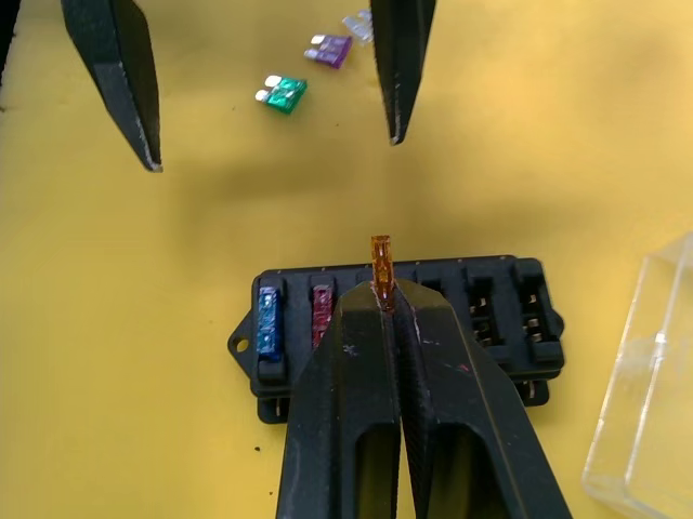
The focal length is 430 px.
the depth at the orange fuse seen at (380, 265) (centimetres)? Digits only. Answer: 10.8
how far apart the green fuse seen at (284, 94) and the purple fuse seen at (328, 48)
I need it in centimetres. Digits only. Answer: 3.4
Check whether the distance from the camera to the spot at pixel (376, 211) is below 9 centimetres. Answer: no
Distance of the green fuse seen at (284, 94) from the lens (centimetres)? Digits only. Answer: 18.2
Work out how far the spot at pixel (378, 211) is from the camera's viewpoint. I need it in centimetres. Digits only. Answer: 16.5
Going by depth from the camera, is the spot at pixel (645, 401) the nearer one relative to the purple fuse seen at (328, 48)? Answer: yes
